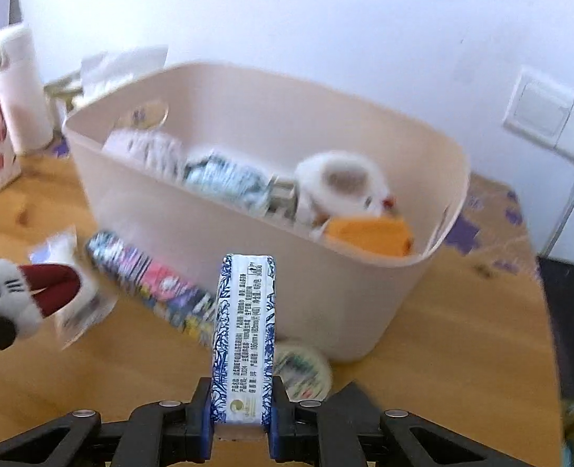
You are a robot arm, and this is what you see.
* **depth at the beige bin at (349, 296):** 0.19 m.
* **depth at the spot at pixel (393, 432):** 0.08 m.
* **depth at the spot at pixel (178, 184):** 0.21 m.
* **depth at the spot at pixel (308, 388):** 0.23 m.
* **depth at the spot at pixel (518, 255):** 0.39 m.
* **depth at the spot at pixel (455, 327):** 0.30 m.
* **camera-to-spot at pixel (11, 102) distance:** 0.38 m.
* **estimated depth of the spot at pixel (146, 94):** 0.33 m.
